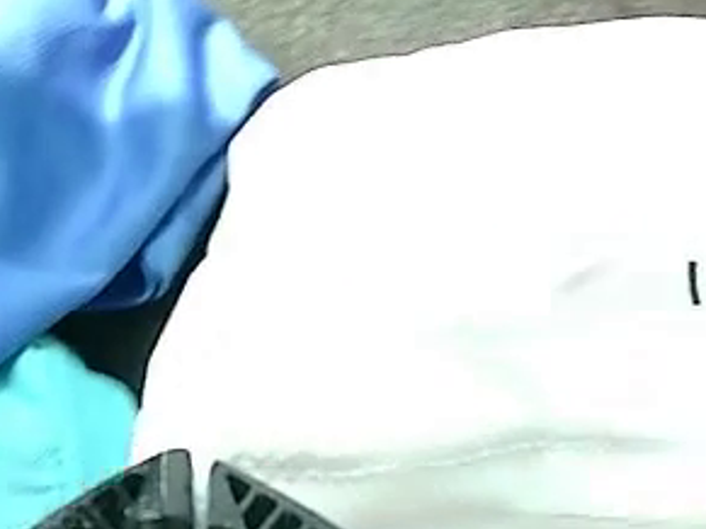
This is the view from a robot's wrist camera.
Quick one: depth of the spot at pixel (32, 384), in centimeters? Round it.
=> 27
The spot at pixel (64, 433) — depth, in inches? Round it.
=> 11
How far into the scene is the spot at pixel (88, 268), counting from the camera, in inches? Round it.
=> 11
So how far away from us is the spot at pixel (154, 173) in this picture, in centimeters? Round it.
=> 29
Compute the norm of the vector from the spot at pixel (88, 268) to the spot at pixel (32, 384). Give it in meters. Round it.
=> 0.03
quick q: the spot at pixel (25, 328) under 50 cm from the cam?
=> yes
